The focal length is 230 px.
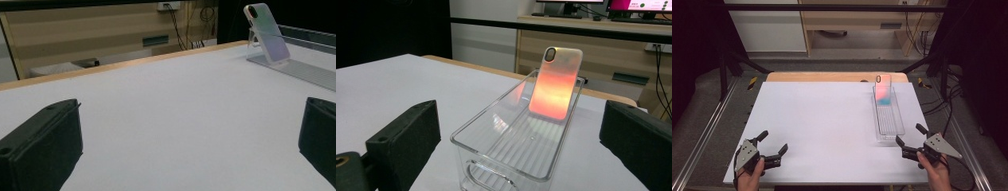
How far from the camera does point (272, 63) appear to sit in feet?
1.570

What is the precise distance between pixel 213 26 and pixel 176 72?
5.053 ft

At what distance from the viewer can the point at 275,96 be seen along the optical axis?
1.226 feet

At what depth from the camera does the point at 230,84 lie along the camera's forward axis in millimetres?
414

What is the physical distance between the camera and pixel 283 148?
0.259 metres

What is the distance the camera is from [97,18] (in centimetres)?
141.9

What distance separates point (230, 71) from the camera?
18.69 inches

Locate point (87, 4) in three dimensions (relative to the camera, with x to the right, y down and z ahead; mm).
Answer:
(-383, -428, 1066)

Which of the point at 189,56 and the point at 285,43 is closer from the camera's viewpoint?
the point at 285,43

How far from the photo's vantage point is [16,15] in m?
1.205

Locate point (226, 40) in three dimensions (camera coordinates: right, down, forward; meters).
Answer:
(0.412, -0.391, 1.628)

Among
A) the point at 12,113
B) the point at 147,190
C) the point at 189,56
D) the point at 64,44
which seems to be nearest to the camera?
the point at 147,190

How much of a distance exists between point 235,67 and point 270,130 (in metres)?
0.226

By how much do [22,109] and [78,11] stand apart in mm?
1177

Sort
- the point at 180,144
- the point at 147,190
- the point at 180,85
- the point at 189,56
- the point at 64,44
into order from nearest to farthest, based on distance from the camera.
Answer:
the point at 147,190, the point at 180,144, the point at 180,85, the point at 189,56, the point at 64,44

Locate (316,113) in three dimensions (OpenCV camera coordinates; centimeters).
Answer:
(5.6, 0.7, 8.6)

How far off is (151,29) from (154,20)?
6.2cm

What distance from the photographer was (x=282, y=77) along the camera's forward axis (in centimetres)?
44.6

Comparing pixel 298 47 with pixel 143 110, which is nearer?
pixel 143 110

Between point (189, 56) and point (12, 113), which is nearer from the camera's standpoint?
point (12, 113)

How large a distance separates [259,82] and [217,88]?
3.37 inches

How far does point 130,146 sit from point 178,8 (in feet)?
5.106

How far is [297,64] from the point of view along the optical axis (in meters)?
0.435
